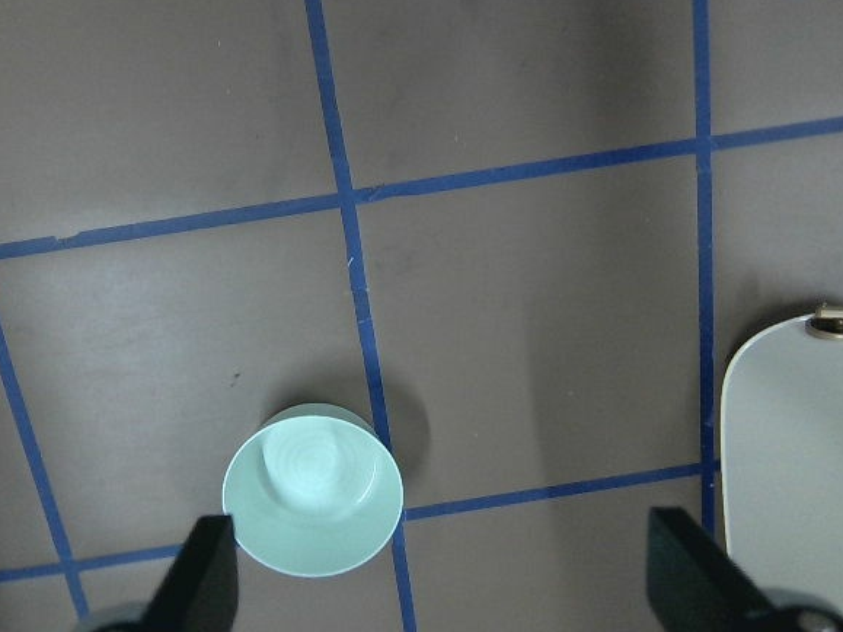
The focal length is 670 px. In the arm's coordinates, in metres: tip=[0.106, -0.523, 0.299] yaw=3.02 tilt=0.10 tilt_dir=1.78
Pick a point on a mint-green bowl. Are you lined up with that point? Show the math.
Mint-green bowl: pixel (312, 485)
Going straight down, the gripper lands at: (391, 284)
Gap right in the picture ≈ -0.059 m
Gap up in the picture ≈ -0.149 m
Picture right, in the arm's axes = (cos(yaw), sin(yaw)) = (cos(3.02), sin(3.02)) = (-0.993, 0.121)
Picture up, in the arm's axes = (-sin(yaw), cos(yaw)) = (-0.121, -0.993)
Move = gap right × picture right + gap up × picture up = -0.059 × (-0.993, 0.121) + (-0.149) × (-0.121, -0.993) = (0.077, 0.141) m
Target = tip + move = (0.106, -0.523) + (0.077, 0.141) = (0.183, -0.382) m
Distance to move = √(0.077² + 0.141²) = 0.161 m
Lined up (within 0.02 m)? 0.161 ≥ 0.02, so no
